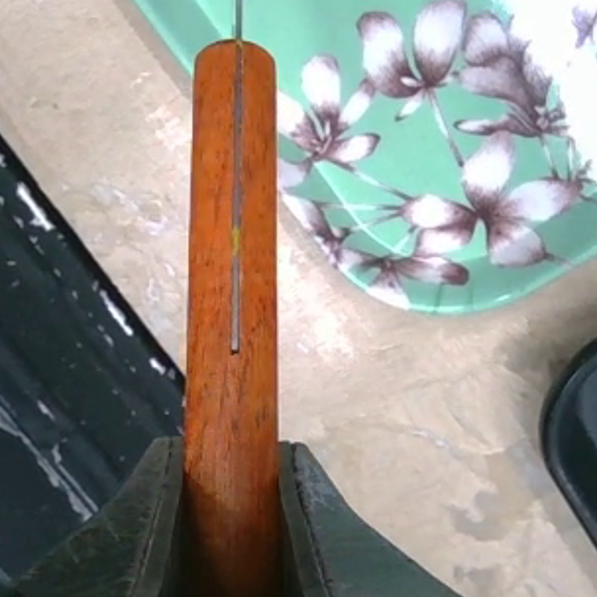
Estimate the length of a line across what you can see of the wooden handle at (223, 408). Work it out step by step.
True size ≈ 1.3 cm
Opposite edges: (185, 408), (275, 408)
Size in pixels = 275 − 185 = 90 px
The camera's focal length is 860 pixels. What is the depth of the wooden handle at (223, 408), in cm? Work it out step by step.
Distance = focal length × true size / size in pixels = 860 × 1.3 / 90 = 12.4 cm
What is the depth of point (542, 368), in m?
0.287
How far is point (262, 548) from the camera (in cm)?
11.7
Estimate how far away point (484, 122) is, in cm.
25.5
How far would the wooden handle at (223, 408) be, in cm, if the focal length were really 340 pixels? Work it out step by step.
Distance = focal length × true size / size in pixels = 340 × 1.3 / 90 = 4.9 cm
